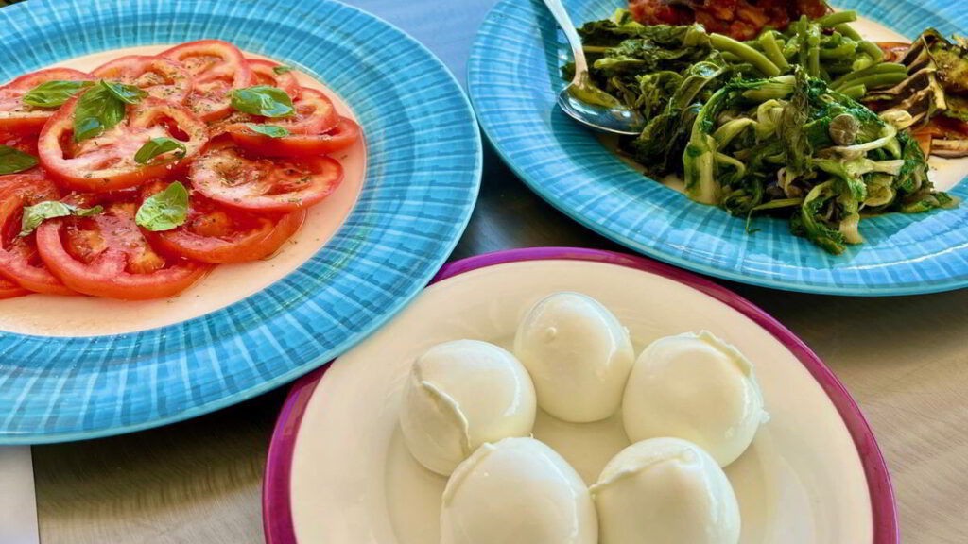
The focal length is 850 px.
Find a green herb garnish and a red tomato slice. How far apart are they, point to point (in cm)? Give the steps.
Green herb garnish: pixel (50, 212), depth ≈ 39.0 cm
Red tomato slice: pixel (112, 257), depth ≈ 38.2 cm
Difference across the image ≈ 3.8 cm
Depth difference = 39.0 − 38.2 = 0.8 cm
Straight-line distance = √(difference across the image² + depth difference²) = √(3.8² + 0.8²) = 3.9 cm
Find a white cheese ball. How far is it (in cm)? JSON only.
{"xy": [695, 395], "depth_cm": 30.9}
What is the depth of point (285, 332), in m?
0.36
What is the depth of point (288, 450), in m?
0.31
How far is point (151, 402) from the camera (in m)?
0.33
